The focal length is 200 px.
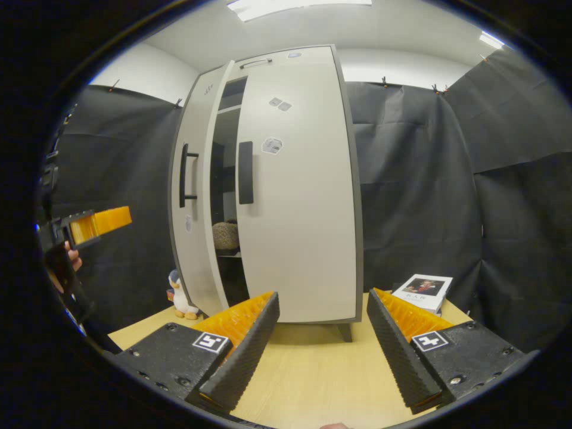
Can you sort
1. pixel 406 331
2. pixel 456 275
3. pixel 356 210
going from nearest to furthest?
pixel 406 331
pixel 356 210
pixel 456 275

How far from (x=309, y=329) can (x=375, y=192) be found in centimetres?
70.7

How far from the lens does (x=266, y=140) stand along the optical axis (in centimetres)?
38.8

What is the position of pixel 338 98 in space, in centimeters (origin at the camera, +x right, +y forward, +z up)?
(11.4, 37.7, 32.8)

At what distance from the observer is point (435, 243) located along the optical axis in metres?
0.737

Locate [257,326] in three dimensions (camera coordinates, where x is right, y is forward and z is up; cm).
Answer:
(-2.0, 9.4, -7.4)

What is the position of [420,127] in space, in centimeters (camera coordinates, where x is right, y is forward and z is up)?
(69.3, 73.6, 54.9)

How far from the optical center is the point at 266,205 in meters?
0.392

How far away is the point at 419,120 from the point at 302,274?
1.060 m

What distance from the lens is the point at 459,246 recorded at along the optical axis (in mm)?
680

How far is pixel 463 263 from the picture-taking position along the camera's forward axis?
66.3 cm

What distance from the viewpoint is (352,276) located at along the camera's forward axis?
37.4cm

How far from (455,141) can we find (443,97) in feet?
1.320

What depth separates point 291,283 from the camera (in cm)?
38.9

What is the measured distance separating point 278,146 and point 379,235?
27.53 inches

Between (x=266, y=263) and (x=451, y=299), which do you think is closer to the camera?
(x=266, y=263)

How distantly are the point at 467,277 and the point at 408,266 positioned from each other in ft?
1.410

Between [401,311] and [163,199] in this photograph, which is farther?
[163,199]

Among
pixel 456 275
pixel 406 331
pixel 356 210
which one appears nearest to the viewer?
pixel 406 331

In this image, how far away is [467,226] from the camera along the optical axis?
0.654 m

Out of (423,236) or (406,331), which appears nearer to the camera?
(406,331)

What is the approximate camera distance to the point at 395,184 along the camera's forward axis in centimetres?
79.0

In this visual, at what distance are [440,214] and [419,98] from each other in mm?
812
